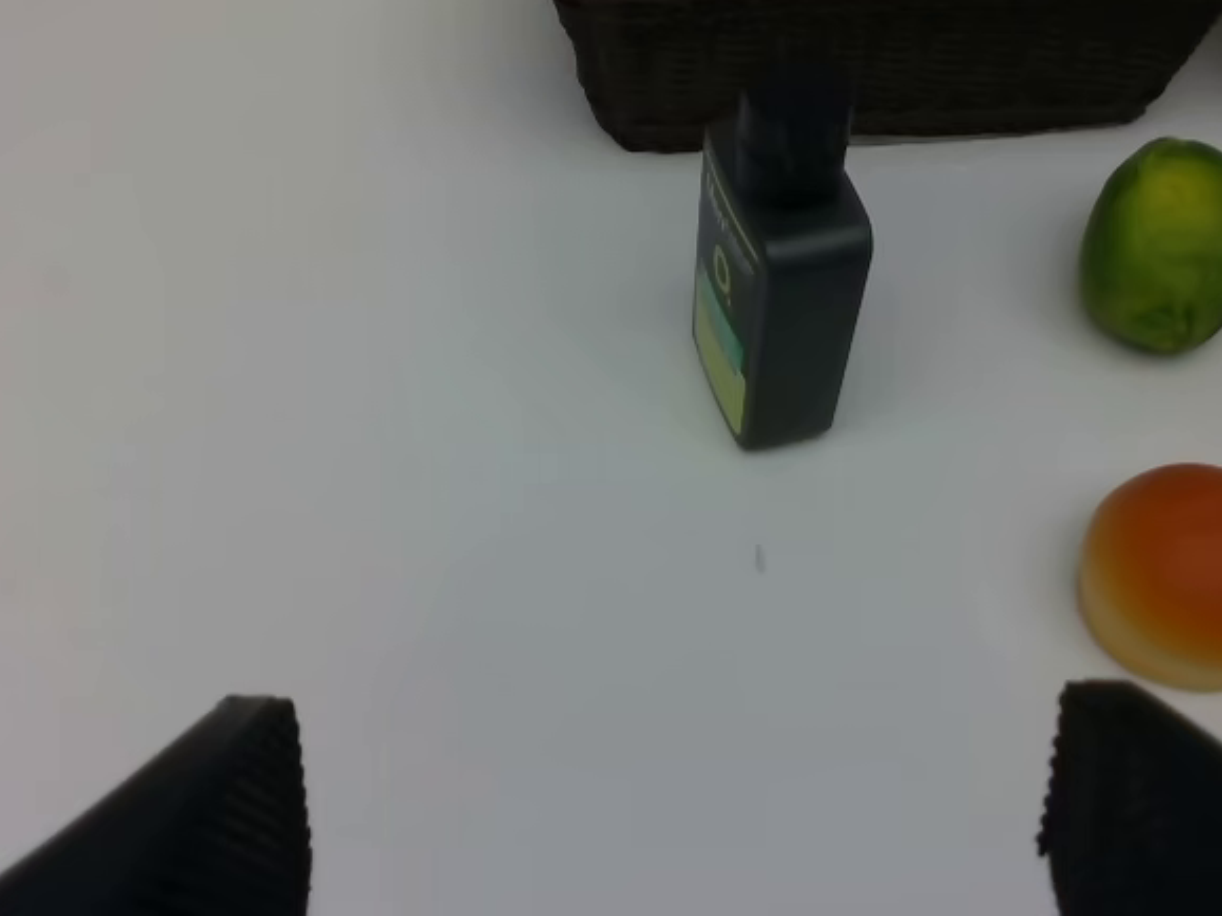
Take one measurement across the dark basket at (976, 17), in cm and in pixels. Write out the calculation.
Real size: about 24.0 cm
Edges: (564, 27), (1210, 27)
Size in pixels = 1210 - 564 = 646 px
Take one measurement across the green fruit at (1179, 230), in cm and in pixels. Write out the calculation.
Real size: about 7.0 cm
Edges: (1125, 341), (1219, 152)
Size in pixels = sqrt((1219 - 1125)^2 + (341 - 152)^2) = 211 px
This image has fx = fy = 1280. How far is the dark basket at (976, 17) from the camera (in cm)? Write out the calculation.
Depth = focal length * real size / size in pixels = 1280 * 24.0 / 646 = 47.6 cm
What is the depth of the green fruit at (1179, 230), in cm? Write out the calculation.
Depth = focal length * real size / size in pixels = 1280 * 7.0 / 211 = 42.5 cm
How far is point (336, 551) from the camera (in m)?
0.41
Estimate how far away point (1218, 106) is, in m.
0.55
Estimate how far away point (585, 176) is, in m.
0.52
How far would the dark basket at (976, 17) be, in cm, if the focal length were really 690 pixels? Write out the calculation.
Depth = focal length * real size / size in pixels = 690 * 24.0 / 646 = 25.6 cm
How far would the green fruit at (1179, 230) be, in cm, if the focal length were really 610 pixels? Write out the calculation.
Depth = focal length * real size / size in pixels = 610 * 7.0 / 211 = 20.2 cm
